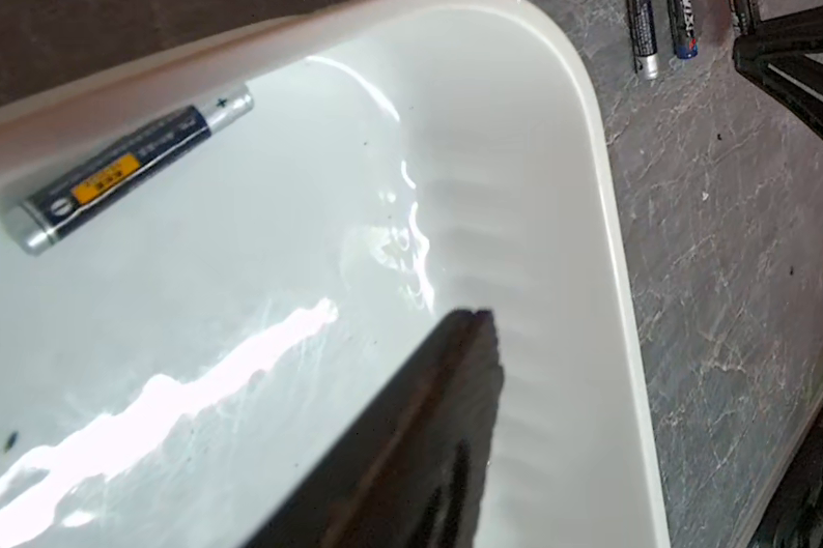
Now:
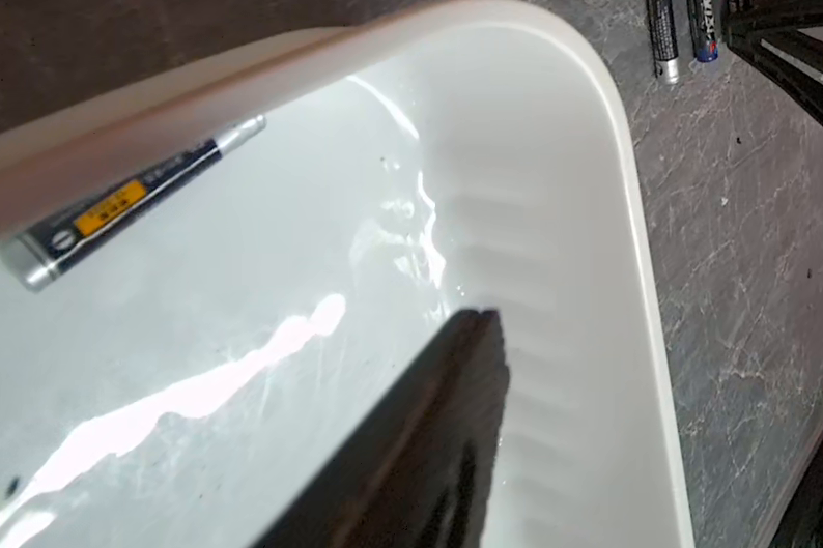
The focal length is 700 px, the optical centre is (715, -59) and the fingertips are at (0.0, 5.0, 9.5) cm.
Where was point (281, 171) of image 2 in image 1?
[268, 151]
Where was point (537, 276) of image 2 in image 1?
[514, 259]
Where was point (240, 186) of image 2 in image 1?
[229, 164]
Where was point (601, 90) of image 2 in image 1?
[573, 76]
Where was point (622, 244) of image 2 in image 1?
[595, 231]
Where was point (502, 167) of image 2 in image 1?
[480, 152]
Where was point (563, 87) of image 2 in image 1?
[537, 73]
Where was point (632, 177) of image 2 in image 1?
[605, 164]
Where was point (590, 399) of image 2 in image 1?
[565, 381]
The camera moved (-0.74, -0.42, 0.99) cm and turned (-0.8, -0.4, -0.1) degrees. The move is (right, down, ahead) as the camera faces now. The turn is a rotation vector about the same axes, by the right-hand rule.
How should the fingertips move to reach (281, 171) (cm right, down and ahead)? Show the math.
Same point in image 1: (268, 151)
Lens distortion: small
Corrected for the turn = (268, 151) rotated by (0.8, 0.4, 0.1) degrees = (276, 139)
Shift in y = 139 - 171 = -32 px
Pixels from centre = 139 - (-59) = 198 px
Depth = (focal length * move down - pixels from centre * move ahead) / shift = (700 * (-0.42) - 198 * 0.99) / (-32) = (-294 - 196.02) / (-32) = -490.02 / (-32) = 15.3 cm
Right of the camera ~ -9.5 cm
Down from the camera ~ 4.7 cm
Offset = (right, down, depth) - fingertips = (-9.5, 4.7, 15.3) - (0.0, 5.0, 9.5) = (-9.5, -0.3, 5.8) cm
Would the fingertips close on that exact spot? no
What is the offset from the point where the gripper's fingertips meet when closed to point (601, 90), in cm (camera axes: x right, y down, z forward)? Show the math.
Same point in image 1: (573, 76)
Lens distortion: small
Corrected for the turn = (573, 76) rotated by (0.8, 0.4, 0.1) degrees = (578, 65)
Shift in y = 65 - 90 = -25 px
Pixels from centre = 65 - (-59) = 124 px
Depth = (focal length * move down - pixels from centre * move ahead) / shift = (700 * (-0.42) - 124 * 0.99) / (-25) = (-294 - 122.76) / (-25) = -416.76 / (-25) = 16.7 cm
Right of the camera ~ -2.7 cm
Down from the camera ~ 3.3 cm
Offset = (right, down, depth) - fingertips = (-2.7, 3.3, 16.7) - (0.0, 5.0, 9.5) = (-2.7, -1.7, 7.2) cm
Would the fingertips close on that exact spot? no
